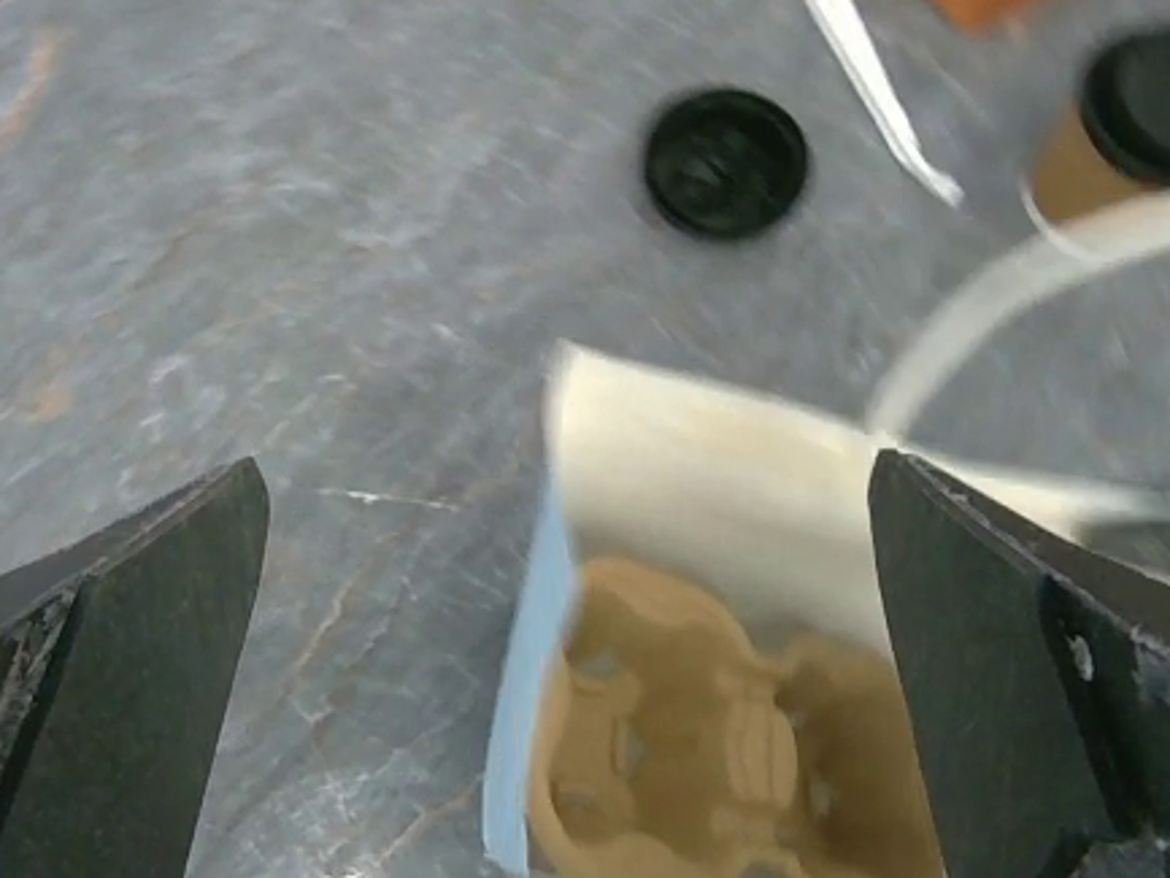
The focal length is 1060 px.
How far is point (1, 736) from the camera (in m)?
0.082
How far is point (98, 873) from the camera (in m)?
0.098
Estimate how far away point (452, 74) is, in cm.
59.2
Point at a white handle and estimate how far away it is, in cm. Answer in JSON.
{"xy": [1141, 228], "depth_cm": 54.0}
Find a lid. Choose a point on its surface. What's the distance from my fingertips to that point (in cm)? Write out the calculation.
Where the fingertips would meet: pixel (565, 485), depth ≈ 14.9 cm
Lid: pixel (728, 158), depth ≈ 57.5 cm
Forward = object depth - fingertip depth = 57.5 - 14.9 = 42.6 cm
Right of the fingertips ≈ 8.3 cm
Down from the fingertips ≈ -12.4 cm
Straight-line distance = √(forward² + right² + down²) = √(42.6² + 8.3² + (-12.4)²) = 45.1 cm
